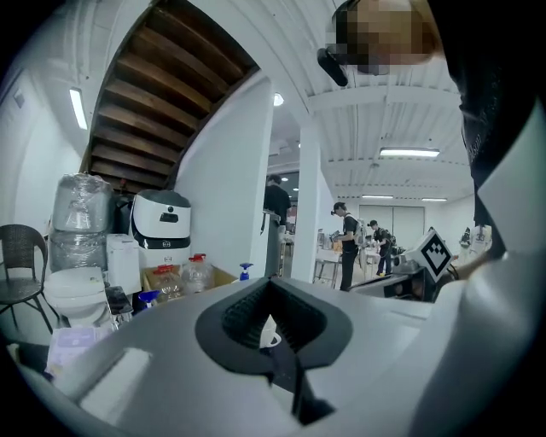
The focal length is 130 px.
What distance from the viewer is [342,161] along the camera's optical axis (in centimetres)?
283.7

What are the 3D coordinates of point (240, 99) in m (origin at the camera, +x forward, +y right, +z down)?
(1.194, -0.370, -1.398)

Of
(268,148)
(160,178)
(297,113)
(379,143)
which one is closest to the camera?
(268,148)

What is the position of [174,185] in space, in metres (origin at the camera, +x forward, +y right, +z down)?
(1.824, -1.615, -0.520)

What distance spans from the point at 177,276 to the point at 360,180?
4939 mm

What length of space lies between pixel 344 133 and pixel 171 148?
9.289 ft

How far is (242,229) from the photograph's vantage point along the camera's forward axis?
0.901m

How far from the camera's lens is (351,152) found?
2.447 m

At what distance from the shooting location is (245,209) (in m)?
0.908

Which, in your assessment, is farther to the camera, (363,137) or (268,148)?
(363,137)

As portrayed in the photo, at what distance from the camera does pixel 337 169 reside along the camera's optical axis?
327.7 centimetres

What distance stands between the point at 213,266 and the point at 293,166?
597.2cm

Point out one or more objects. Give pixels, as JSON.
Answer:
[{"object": "cup", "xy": [270, 334]}]

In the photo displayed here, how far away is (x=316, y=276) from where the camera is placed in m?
2.381

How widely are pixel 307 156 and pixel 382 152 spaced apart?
58.38 inches

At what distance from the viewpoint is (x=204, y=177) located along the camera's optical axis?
1.285 meters

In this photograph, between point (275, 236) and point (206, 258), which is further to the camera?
point (275, 236)

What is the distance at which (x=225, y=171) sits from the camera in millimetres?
1089
